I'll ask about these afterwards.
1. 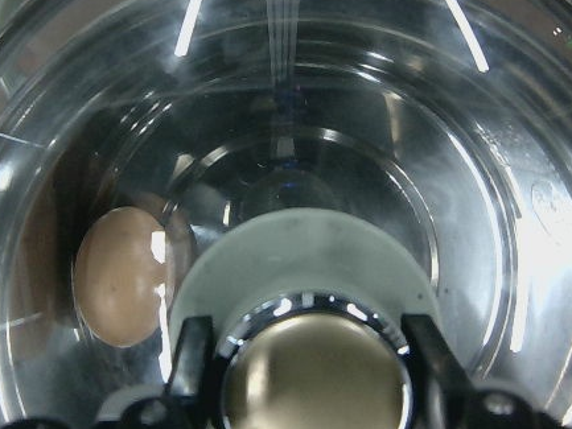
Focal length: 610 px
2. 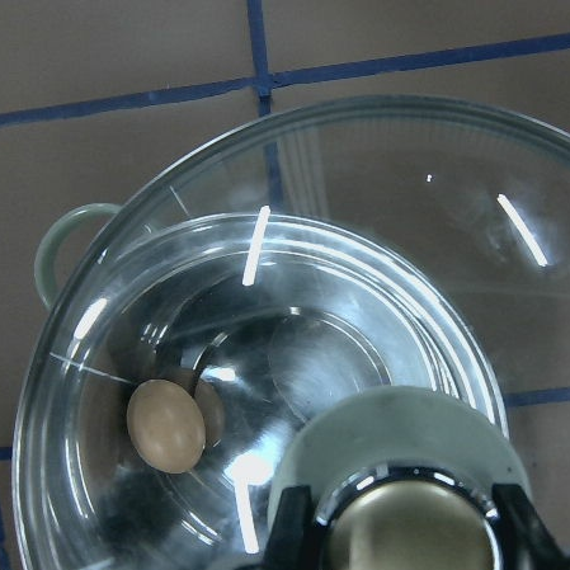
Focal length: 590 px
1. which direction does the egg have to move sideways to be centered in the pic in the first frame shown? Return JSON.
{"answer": "right"}
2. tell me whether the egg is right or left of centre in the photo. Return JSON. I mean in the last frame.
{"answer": "left"}
